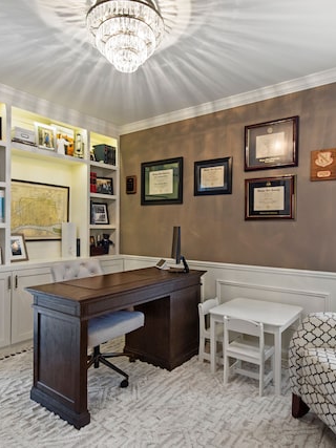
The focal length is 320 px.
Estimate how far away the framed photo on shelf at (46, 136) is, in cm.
367.8
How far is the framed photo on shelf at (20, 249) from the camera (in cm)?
353.3
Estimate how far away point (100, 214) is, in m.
4.387
